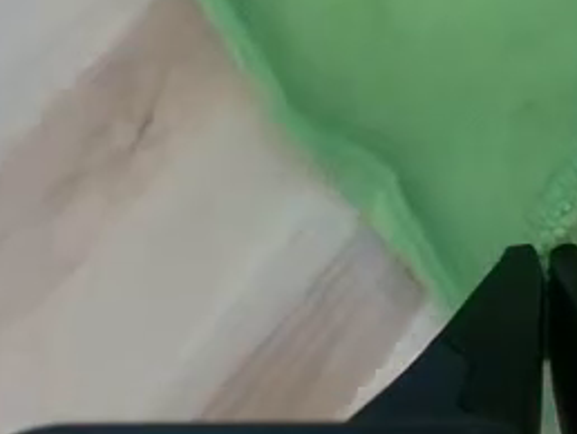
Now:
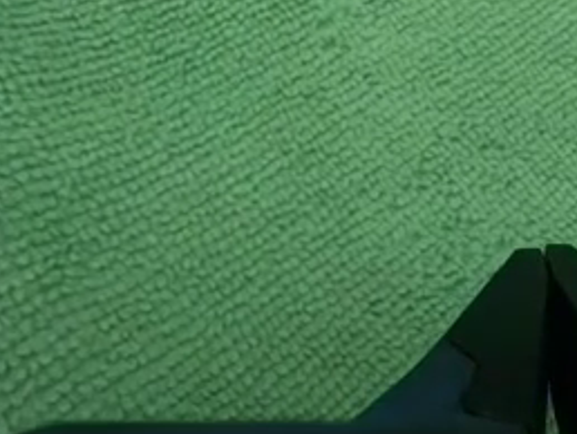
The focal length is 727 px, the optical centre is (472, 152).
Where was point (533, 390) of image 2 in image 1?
on the gripper
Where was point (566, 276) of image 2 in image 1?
on the gripper
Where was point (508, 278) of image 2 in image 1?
on the gripper
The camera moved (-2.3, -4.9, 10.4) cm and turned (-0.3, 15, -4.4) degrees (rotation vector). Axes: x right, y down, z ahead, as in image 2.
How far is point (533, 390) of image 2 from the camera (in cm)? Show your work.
Match in image 1: it moves with the camera, so can't triangulate
Estimated depth ≈ 6.4 cm
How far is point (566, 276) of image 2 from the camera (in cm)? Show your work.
Match in image 1: it moves with the camera, so can't triangulate
Estimated depth ≈ 9.2 cm
